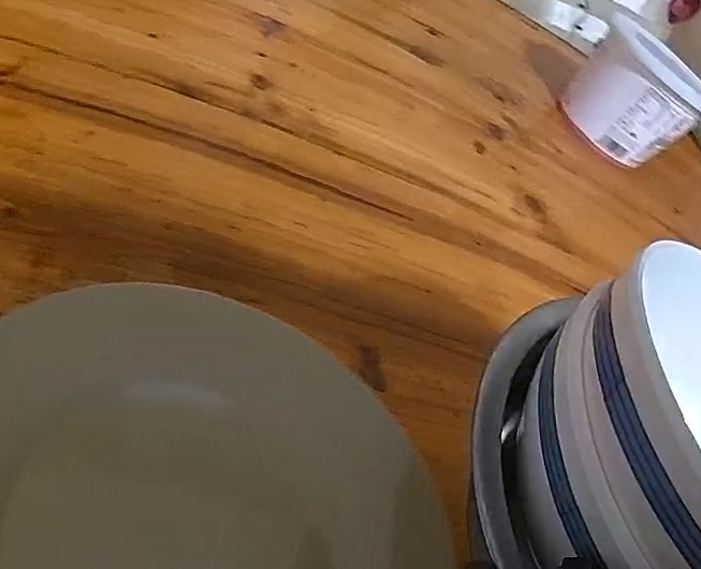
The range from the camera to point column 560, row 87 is 0.55 m.
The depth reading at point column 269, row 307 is 0.24 m.
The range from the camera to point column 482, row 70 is 0.48 m.
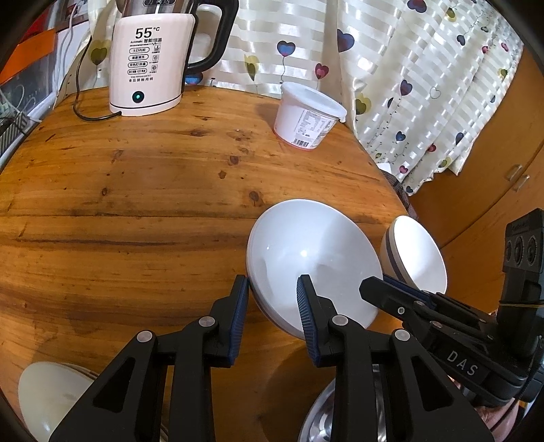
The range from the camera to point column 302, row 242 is 0.17 m.
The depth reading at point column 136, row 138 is 0.23 m.
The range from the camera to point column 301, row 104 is 0.27 m.
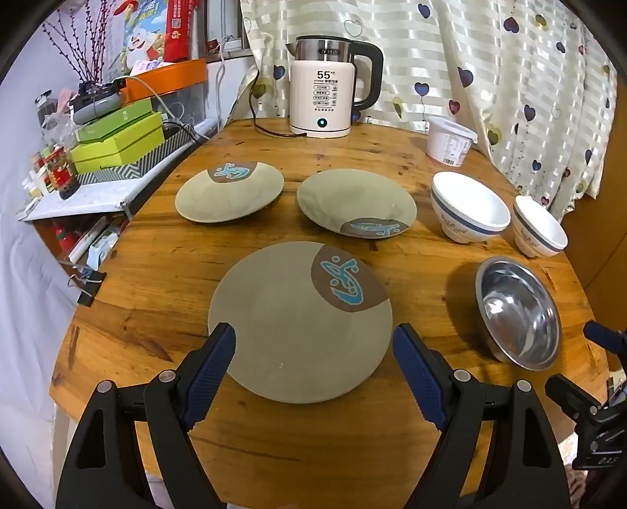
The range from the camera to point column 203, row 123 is 0.59 m.
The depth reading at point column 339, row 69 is 0.37 m.
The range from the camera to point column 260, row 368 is 0.16 m.
